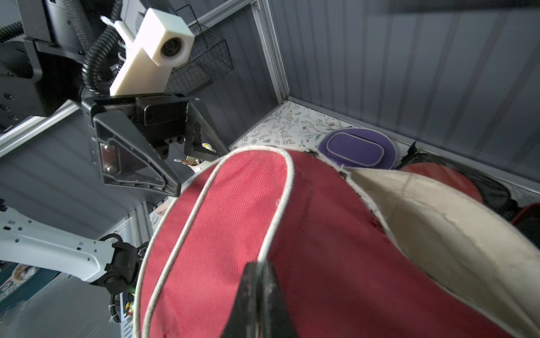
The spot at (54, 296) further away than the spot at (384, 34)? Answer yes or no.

yes

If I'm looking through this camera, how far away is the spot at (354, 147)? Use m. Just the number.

0.543

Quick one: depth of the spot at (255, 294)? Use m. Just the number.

0.070

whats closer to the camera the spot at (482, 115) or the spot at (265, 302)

spot at (265, 302)

